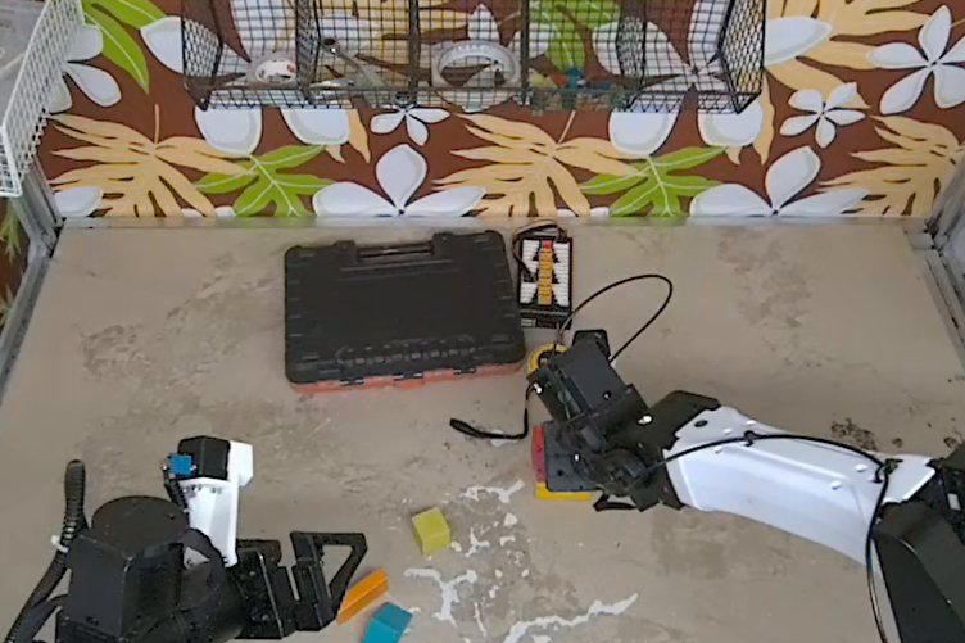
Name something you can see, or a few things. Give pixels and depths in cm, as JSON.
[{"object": "lime cube block", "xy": [433, 526], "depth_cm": 93.2}, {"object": "small black bit holder", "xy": [543, 254], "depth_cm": 117.6}, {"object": "teal block", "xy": [386, 624], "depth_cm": 87.3}, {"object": "orange bar block", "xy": [366, 592], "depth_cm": 89.1}, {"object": "black tool case", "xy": [439, 308], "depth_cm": 110.1}]
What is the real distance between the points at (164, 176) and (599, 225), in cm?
57.0
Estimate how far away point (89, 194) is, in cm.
124.0
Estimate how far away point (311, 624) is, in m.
0.654
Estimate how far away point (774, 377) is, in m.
1.096
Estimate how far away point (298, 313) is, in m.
1.078
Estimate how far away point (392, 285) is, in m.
1.118
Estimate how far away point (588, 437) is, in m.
0.758
